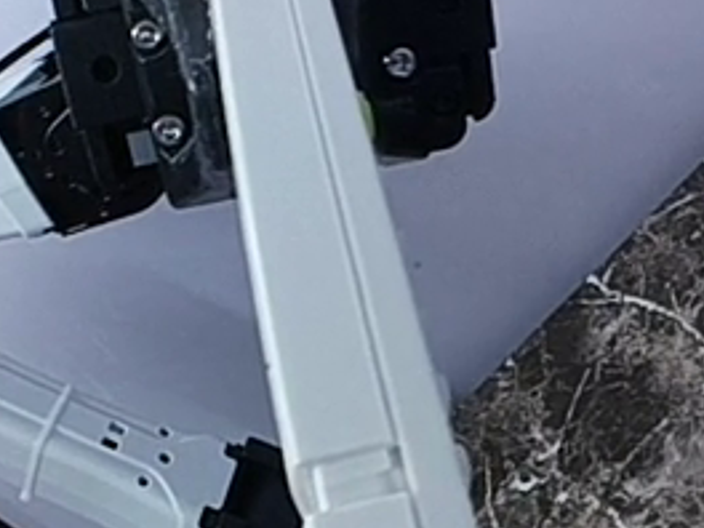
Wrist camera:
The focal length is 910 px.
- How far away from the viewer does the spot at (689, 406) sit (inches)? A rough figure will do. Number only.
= 18
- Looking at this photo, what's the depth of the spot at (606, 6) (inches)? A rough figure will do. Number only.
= 24
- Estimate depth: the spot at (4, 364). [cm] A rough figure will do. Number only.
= 46
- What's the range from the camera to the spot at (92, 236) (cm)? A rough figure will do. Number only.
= 64
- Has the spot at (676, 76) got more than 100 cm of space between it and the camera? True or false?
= False.
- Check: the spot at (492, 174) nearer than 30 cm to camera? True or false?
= False.
